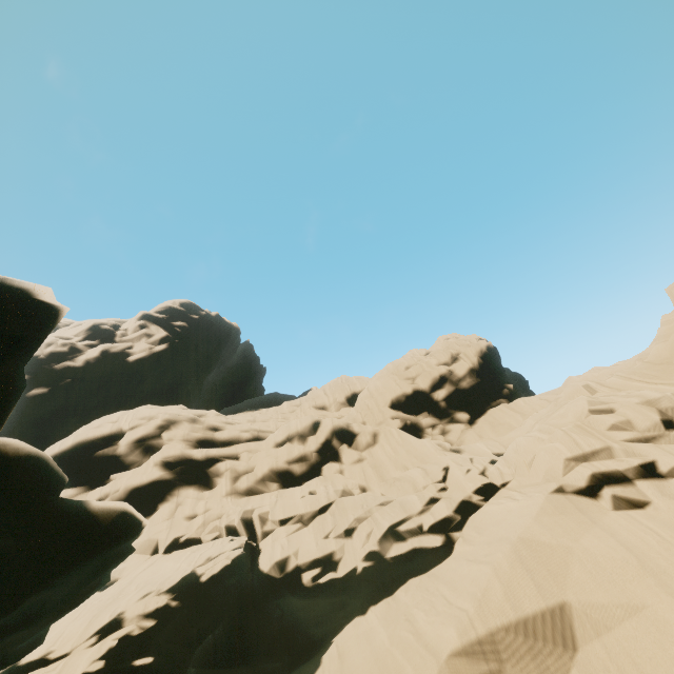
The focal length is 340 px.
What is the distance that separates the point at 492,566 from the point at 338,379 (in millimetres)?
34310

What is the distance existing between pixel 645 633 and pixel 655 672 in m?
0.75

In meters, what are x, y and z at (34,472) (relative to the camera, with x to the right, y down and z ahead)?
(-5.30, 2.37, 5.90)

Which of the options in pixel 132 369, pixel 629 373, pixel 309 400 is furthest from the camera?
pixel 132 369

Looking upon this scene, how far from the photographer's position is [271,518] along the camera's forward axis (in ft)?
62.5

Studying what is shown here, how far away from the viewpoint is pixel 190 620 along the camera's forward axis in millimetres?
14039

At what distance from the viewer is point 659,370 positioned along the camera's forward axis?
59.0ft

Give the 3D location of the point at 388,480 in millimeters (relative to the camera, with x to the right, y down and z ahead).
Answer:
(3095, 8711, 20422)

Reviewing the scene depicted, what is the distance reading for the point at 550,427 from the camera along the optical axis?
1550cm

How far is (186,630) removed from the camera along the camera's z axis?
46.7 feet

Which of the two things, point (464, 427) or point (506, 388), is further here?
point (506, 388)

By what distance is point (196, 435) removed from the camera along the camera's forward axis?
90.0 ft

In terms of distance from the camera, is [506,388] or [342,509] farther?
[506,388]

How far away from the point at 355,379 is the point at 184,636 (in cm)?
3085

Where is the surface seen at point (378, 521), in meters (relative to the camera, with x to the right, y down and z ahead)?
(1.93, 8.56, 15.60)

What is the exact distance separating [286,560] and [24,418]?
40393 millimetres

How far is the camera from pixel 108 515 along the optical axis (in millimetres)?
6117

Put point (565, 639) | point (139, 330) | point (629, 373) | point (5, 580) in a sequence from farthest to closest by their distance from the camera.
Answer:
1. point (139, 330)
2. point (629, 373)
3. point (565, 639)
4. point (5, 580)

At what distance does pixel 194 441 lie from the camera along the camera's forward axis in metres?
27.0

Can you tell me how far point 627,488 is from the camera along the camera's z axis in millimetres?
12078

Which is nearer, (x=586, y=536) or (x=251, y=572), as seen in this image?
(x=586, y=536)

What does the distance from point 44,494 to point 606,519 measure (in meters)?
15.7

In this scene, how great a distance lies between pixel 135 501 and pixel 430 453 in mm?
20699
